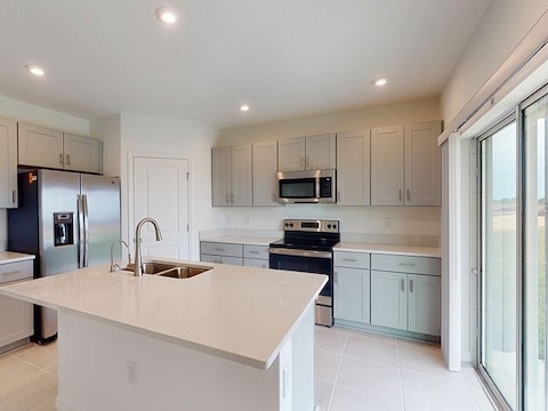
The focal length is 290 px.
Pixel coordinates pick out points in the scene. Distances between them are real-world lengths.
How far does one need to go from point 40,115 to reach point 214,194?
2.30 meters

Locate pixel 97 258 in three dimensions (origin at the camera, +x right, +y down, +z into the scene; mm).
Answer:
(-1984, 594, 3085)

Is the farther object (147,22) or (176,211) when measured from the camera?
(176,211)

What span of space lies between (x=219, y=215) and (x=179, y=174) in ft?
3.09

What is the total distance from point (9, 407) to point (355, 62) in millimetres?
3528

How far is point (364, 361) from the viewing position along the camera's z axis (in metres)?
2.61

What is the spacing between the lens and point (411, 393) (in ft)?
7.26

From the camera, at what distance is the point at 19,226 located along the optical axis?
2.73 m

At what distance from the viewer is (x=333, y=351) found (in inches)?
109

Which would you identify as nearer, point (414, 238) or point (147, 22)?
point (147, 22)

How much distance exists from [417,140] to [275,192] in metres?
1.67

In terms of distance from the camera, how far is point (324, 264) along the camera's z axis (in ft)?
10.7

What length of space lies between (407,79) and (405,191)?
1114 mm

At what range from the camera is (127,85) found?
264 cm

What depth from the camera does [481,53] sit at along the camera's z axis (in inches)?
75.7

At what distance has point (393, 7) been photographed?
175 centimetres

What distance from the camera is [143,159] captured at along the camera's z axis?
11.8 feet

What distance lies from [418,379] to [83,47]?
3519 millimetres

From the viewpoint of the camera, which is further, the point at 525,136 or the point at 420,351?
the point at 420,351

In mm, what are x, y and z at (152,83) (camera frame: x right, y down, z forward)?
(-1159, -1149, 2656)

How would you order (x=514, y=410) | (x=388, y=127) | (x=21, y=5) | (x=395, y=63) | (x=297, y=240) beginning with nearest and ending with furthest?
(x=21, y=5) → (x=514, y=410) → (x=395, y=63) → (x=388, y=127) → (x=297, y=240)

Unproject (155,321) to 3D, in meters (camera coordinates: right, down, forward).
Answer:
(-0.50, 0.48, 1.17)

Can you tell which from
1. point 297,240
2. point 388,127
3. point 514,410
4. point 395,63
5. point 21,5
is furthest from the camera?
point 297,240
